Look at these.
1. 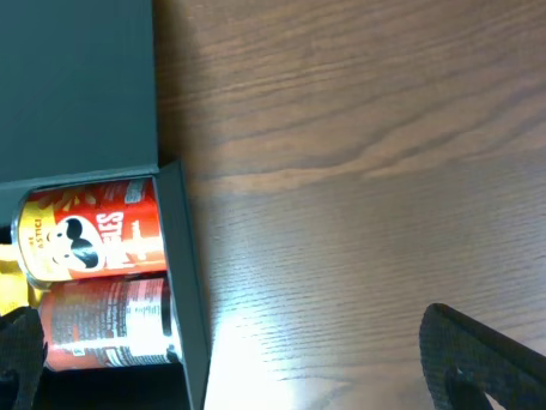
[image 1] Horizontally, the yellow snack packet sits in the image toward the left.
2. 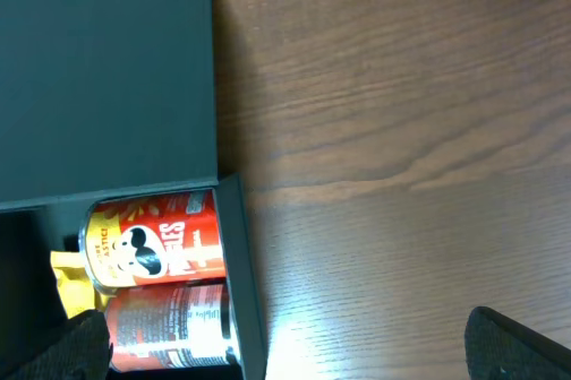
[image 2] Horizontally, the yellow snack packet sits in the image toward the left.
